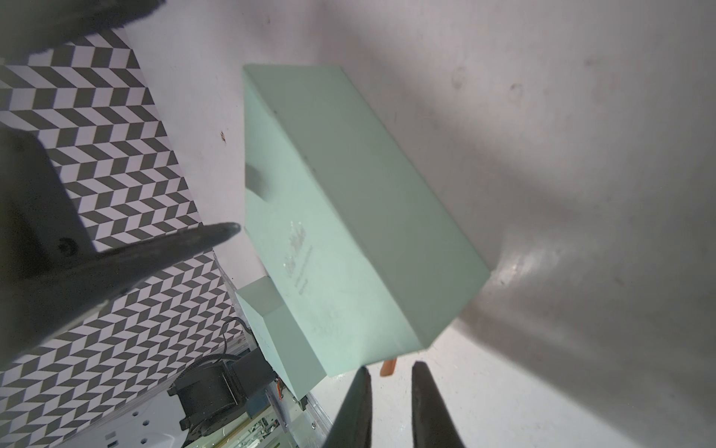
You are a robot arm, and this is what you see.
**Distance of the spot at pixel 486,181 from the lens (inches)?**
2.8

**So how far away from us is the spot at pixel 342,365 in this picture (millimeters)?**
110

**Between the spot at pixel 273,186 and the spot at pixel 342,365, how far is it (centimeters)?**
7.7

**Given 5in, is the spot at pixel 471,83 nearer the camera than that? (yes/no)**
yes

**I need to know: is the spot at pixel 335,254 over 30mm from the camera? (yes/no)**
yes

